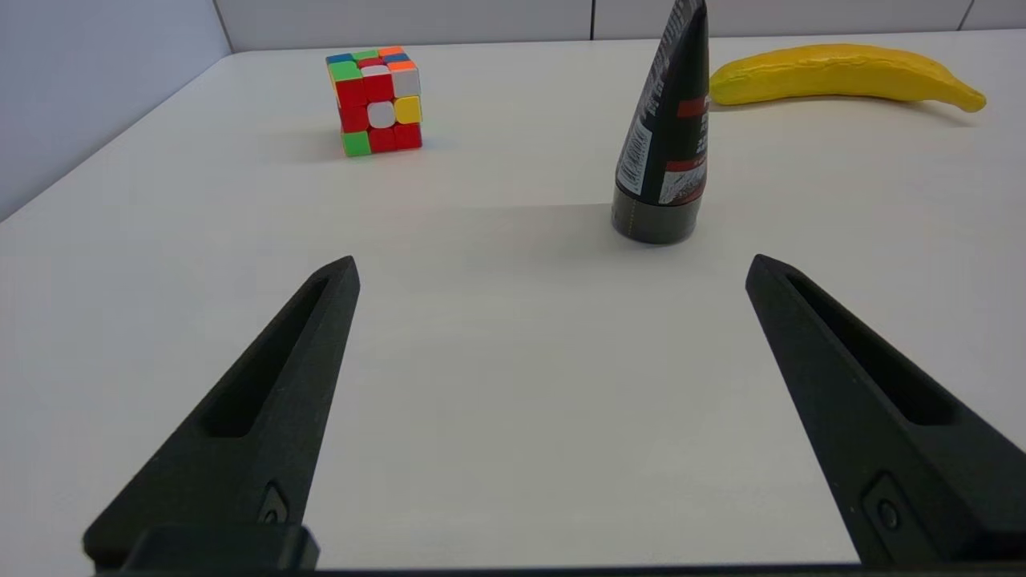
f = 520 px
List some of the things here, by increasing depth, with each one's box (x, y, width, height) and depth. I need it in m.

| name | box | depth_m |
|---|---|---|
| black tube | [612, 0, 97, 244] | 0.253 |
| colorful rubik's cube | [326, 46, 96, 110] | 0.348 |
| yellow banana | [709, 44, 277, 68] | 0.409 |

